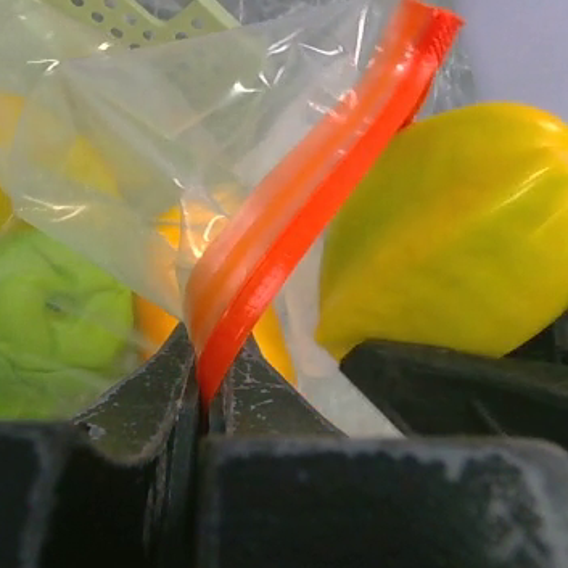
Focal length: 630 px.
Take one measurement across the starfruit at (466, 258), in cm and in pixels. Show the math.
Physical size ≈ 6.2 cm
Opposite edges: (465, 108), (467, 351)
Apparent size = √((467 - 465)² + (351 - 108)²) = 243 px
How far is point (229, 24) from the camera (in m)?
0.375
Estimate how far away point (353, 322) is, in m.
0.171
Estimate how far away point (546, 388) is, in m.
0.143
